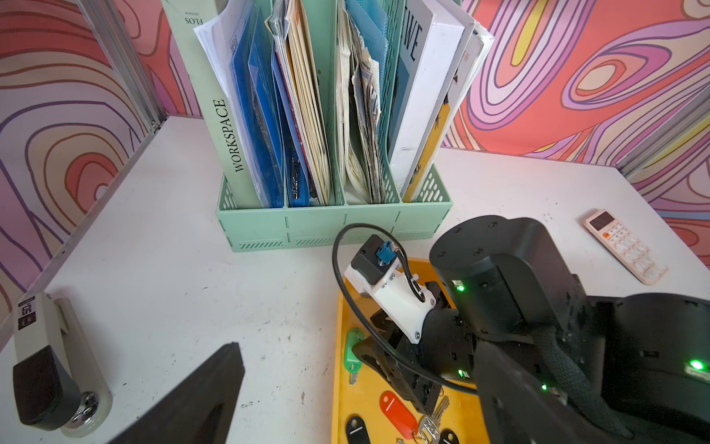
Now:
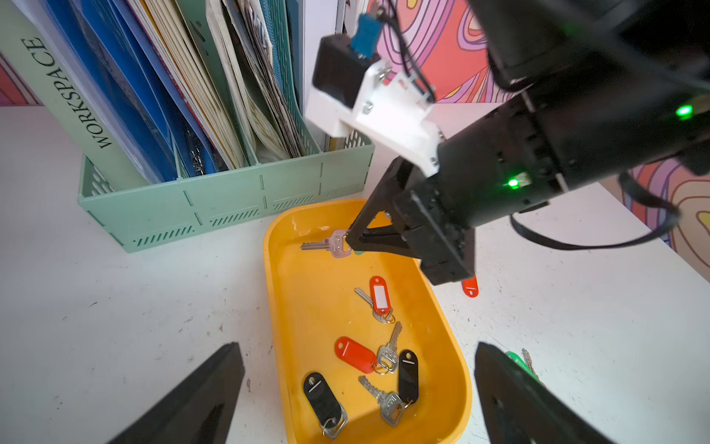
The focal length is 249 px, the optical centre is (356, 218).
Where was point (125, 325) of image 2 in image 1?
[222, 312]
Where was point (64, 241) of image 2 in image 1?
[193, 231]
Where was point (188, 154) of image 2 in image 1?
[290, 178]
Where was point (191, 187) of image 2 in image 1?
[291, 215]
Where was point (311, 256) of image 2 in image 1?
hidden
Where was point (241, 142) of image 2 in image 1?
[333, 178]
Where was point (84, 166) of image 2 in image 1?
[222, 183]
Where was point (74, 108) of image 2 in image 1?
[229, 144]
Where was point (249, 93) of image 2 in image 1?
[351, 143]
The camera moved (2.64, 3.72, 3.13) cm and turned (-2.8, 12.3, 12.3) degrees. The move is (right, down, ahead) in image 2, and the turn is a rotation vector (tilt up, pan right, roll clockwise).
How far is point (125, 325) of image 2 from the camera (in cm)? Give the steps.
Match in image 1: (222, 312)
Lens distortion: small
Corrected for the turn = (222, 312) rotated by (2.8, -12.3, -12.3) degrees = (174, 346)
Disparity in x = 174 − 125 = 49 px
Pixels from centre = 174 − 356 = -182 px
Depth = (focal length × move right − pixels from centre × move ahead) ÷ disparity = (249 × 2.64 − (-182) × 3.13) ÷ 49 = (657.36 − (-569.66)) ÷ 49 = 1227.02 ÷ 49 = 25.0 cm
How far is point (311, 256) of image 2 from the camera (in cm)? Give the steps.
Match in image 1: hidden, so can't triangulate
Depth ≈ 33.6 cm
